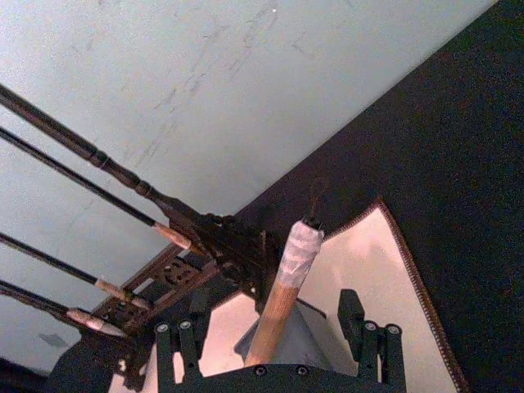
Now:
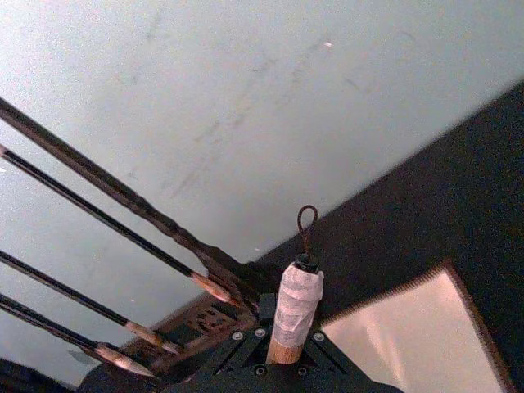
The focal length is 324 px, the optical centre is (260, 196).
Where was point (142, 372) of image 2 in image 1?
[114, 333]
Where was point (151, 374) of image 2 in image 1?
[124, 334]
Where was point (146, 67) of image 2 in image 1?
[100, 34]
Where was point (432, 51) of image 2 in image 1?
[367, 16]
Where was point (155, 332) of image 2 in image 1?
[124, 289]
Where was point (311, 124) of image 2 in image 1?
[263, 88]
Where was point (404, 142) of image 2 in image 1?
[349, 103]
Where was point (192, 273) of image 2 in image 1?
[155, 223]
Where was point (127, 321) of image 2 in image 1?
[96, 279]
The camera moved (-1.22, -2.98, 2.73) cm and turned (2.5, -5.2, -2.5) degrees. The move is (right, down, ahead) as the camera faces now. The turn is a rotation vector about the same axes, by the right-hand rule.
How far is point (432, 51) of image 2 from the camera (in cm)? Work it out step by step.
Match in image 1: (367, 16)
Lens distortion: small
Without the rotation = (367, 16) rotated by (-2.5, 5.2, 2.5) degrees = (405, 34)
Disparity in x = 405 - 432 = -27 px
Pixels from centre = 405 - 260 = 145 px
Depth = (focal length * move right - pixels from centre * move ahead) / disparity = (324 * (-1.22) - 145 * 2.73) / (-27) = (-395.28 - 395.85) / (-27) = -791.13 / (-27) = 29.3 cm
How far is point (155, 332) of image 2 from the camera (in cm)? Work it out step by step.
Match in image 1: (124, 289)
Lens distortion: small
Without the rotation = (124, 289) rotated by (-2.5, 5.2, 2.5) degrees = (152, 296)
Disparity in y = 296 - 332 = -36 px
Pixels from centre = 296 - 196 = 100 px
Depth = (focal length * move down - pixels from centre * move ahead) / disparity = (324 * (-2.98) - 100 * 2.73) / (-36) = (-965.52 - 273) / (-36) = -1238.52 / (-36) = 34.4 cm
